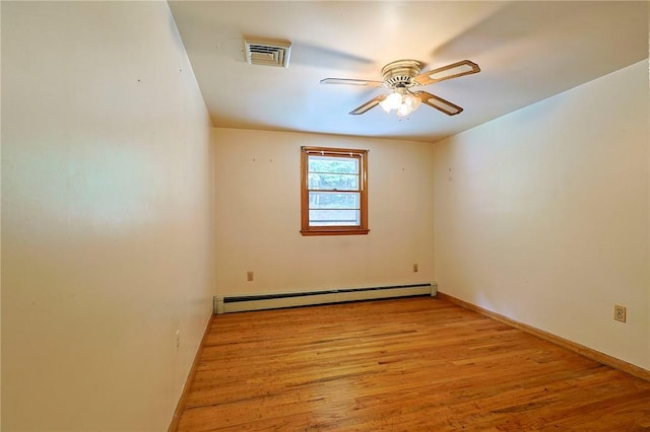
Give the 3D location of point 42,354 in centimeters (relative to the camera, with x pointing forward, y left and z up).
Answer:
(59, 57, -28)

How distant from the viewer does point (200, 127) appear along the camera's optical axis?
2537 millimetres

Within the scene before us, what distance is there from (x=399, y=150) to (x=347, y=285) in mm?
2071

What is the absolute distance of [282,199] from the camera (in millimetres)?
3775

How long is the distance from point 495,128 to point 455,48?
1.79m

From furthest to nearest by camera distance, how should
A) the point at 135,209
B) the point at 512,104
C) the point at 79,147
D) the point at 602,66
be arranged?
the point at 512,104 > the point at 602,66 > the point at 135,209 > the point at 79,147

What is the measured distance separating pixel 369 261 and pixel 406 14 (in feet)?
10.0

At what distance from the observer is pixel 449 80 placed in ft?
7.45

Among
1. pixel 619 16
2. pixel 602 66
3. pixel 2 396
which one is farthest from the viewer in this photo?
pixel 602 66

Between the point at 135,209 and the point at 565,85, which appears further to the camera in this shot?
the point at 565,85

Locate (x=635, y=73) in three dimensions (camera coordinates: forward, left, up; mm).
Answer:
(2090, -2223, 1022)

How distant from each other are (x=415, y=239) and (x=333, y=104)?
2.41 metres

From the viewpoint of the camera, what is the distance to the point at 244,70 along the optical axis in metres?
2.12

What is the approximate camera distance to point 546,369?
2203 mm

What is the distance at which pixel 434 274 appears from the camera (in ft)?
14.2

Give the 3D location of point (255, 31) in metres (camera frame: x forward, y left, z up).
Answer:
(1.68, 0.40, 1.06)

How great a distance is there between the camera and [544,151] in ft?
8.96

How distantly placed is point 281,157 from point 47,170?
324 centimetres

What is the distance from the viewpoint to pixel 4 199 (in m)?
0.50

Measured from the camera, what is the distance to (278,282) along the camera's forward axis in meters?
3.74

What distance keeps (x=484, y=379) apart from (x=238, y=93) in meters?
2.96

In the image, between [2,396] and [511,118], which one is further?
[511,118]

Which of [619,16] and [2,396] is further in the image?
[619,16]
